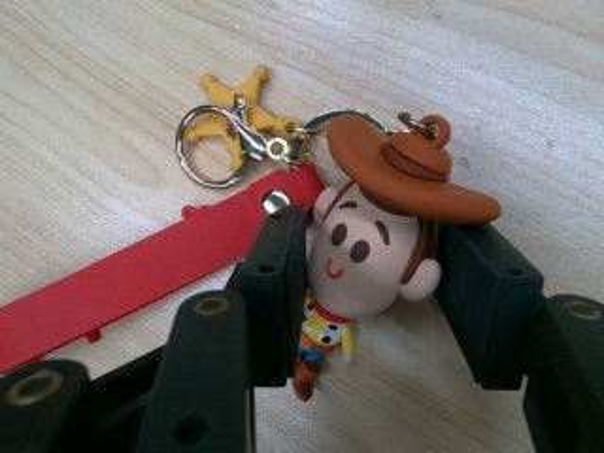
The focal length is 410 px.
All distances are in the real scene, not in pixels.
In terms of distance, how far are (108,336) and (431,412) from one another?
9.5 centimetres

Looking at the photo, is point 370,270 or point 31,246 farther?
point 31,246

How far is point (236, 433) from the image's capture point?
4.7 cm

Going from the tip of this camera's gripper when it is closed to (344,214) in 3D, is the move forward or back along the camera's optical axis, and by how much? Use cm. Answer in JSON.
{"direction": "back", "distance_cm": 2.7}

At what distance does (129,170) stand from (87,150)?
0.051 feet

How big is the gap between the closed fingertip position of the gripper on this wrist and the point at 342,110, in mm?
42

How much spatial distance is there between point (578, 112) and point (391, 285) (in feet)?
0.233

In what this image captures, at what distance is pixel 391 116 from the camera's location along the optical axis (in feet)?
0.365

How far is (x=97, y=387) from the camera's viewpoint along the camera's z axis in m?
0.063

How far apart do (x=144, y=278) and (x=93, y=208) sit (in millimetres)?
32

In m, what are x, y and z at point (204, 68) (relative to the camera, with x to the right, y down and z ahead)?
(-0.028, -0.046, 0.123)

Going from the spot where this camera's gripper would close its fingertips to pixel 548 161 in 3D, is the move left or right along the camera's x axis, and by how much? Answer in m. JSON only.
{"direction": "right", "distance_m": 0.046}

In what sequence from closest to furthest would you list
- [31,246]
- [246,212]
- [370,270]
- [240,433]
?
[240,433] < [370,270] < [246,212] < [31,246]

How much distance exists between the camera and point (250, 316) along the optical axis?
7.3 cm

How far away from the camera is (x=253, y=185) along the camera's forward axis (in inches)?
4.36

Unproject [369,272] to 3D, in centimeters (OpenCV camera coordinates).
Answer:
(1.4, 0.9, 8.2)

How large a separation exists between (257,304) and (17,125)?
0.113m

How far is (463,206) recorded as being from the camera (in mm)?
74

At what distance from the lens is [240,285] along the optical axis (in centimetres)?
7.1

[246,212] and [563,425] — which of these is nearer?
[563,425]

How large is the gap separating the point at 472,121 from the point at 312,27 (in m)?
0.053

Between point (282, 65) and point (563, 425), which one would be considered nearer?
point (563, 425)

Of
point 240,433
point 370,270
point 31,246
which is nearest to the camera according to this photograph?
point 240,433

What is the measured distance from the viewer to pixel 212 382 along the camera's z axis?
5.5 cm

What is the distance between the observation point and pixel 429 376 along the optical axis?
106mm

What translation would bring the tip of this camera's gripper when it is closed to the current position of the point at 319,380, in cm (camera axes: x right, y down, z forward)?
(-1.4, 3.4, 0.1)

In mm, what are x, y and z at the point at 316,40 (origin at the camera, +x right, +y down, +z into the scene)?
(4, -53, 117)
